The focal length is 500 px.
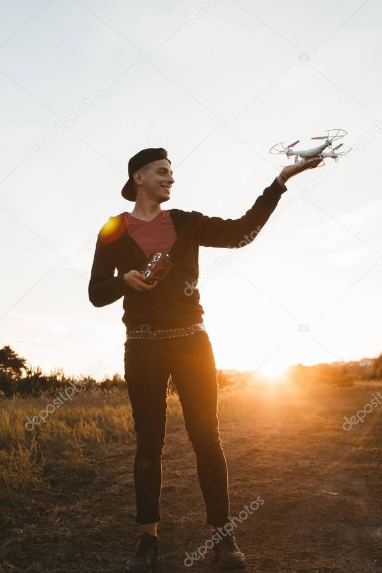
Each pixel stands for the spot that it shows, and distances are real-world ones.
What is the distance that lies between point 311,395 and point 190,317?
10.9 meters

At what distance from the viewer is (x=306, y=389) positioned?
48.8 ft

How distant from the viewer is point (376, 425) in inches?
276

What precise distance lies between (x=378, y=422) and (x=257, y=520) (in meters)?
4.49

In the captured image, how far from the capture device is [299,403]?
997 centimetres

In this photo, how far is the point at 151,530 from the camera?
2851mm

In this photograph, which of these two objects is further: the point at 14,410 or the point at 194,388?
the point at 14,410

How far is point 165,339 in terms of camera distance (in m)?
2.88

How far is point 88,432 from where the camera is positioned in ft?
19.0

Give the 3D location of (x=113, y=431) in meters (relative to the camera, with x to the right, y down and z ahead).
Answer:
(-0.96, 1.78, 6.09)

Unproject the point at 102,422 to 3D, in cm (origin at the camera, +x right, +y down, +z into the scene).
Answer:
(-116, 178, 648)

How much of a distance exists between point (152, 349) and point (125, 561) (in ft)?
4.24

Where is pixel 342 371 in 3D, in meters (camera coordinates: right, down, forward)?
(5.56, 3.14, 18.21)

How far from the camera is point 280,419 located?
24.0ft

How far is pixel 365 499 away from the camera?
3.86 m

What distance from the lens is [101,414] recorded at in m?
7.00

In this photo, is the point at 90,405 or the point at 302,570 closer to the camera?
the point at 302,570

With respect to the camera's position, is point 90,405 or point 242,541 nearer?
point 242,541

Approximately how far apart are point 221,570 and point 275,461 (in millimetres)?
2324

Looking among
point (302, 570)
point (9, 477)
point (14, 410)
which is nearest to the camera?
point (302, 570)

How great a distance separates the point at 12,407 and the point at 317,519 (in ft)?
19.6

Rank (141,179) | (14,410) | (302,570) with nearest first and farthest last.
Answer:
1. (302,570)
2. (141,179)
3. (14,410)

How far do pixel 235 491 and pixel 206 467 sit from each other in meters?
1.41
